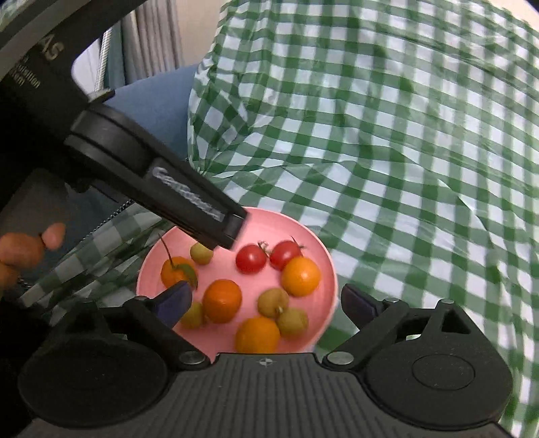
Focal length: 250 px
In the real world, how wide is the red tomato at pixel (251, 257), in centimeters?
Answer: 3
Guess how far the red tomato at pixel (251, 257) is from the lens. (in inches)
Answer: 10
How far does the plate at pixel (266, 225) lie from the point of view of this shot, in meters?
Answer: 0.30
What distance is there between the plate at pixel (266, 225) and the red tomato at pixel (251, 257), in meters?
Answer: 0.06
